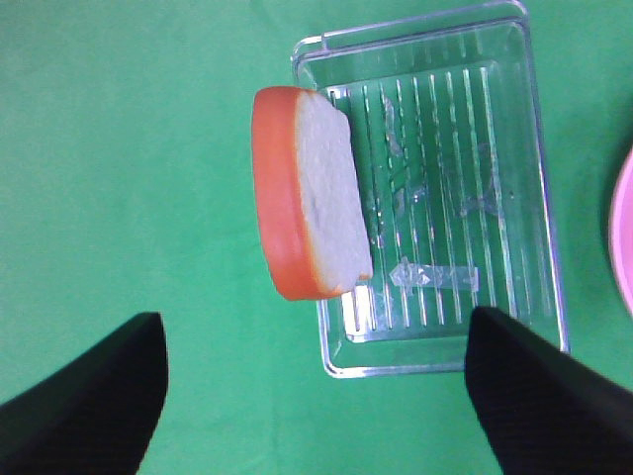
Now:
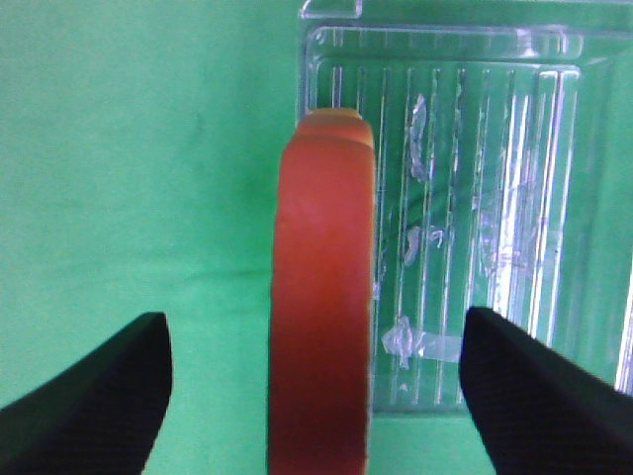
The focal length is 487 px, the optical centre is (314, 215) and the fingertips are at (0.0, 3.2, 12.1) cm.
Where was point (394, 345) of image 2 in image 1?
[399, 279]
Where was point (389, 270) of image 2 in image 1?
[387, 224]
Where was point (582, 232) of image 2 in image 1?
[528, 176]
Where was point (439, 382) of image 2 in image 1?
[440, 305]
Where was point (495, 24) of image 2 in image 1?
[422, 32]
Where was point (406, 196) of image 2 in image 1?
[391, 169]
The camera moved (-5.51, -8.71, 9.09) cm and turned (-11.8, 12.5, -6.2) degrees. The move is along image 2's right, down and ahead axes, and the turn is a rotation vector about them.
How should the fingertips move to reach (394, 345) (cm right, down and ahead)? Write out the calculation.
Same point in image 1: (399, 279)
Lens distortion: small
Without the rotation = (399, 279) rotated by (11.8, -12.5, 6.2) degrees = (290, 181)
Parallax in y = 181 − 345 = -164 px
Pixels from centre = 181 − 215 = -34 px
Depth = (focal length × move down − pixels from centre × move ahead) / parallax = (487 × (-8.71) − (-34) × 9.09) / (-164) = (-4241.77 − (-309.06)) / (-164) = -3932.71 / (-164) = 24.0 cm
Right of the camera = (x − centre x) × depth / focal length = (394 − 314) × 24.0 / 487 = 3.9 cm
Down from the camera = (y − centre y) × depth / focal length = (345 − 215) × 24.0 / 487 = 6.4 cm
Offset = (right, down, depth) − fingertips = (3.9, 6.4, 24.0) − (0.0, 3.2, 12.1) = (3.9, 3.2, 11.9) cm
Between the fingers? no
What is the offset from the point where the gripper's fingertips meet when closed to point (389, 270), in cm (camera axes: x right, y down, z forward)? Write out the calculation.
Same point in image 1: (387, 224)
Lens distortion: small
Without the rotation = (387, 224) rotated by (11.8, -12.5, 6.2) degrees = (284, 125)
Parallax in y = 125 − 270 = -145 px
Pixels from centre = 125 − 215 = -90 px
Depth = (focal length × move down − pixels from centre × move ahead) / parallax = (487 × (-8.71) − (-90) × 9.09) / (-145) = (-4241.77 − (-818.1)) / (-145) = -3423.67 / (-145) = 23.6 cm
Right of the camera = (x − centre x) × depth / focal length = (389 − 314) × 23.6 / 487 = 3.6 cm
Down from the camera = (y − centre y) × depth / focal length = (270 − 215) × 23.6 / 487 = 2.7 cm
Offset = (right, down, depth) − fingertips = (3.6, 2.7, 23.6) − (0.0, 3.2, 12.1) = (3.6, -0.5, 11.5) cm
Between the fingers? no
